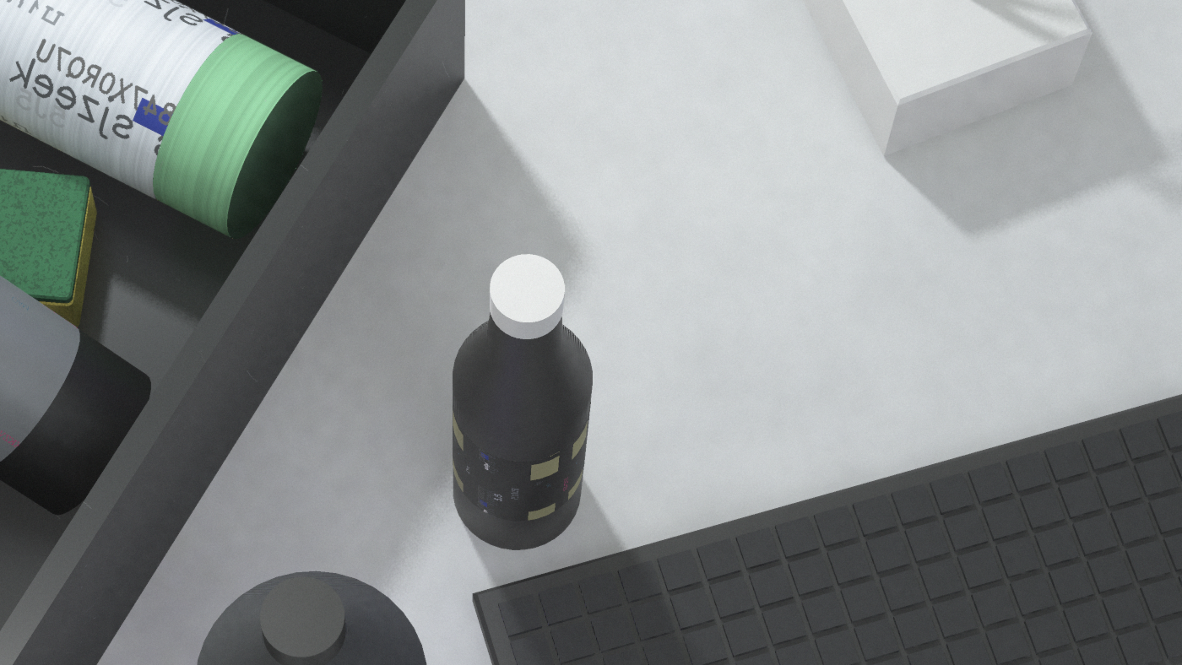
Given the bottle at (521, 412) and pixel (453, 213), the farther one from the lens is pixel (453, 213).
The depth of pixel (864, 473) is 1.49 m.
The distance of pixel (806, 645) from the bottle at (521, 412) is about 0.20 m.
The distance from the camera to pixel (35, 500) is 1.43 m.
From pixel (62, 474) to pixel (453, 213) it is 0.24 m.
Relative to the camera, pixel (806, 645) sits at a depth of 1.44 m.
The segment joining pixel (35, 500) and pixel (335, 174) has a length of 0.20 m.
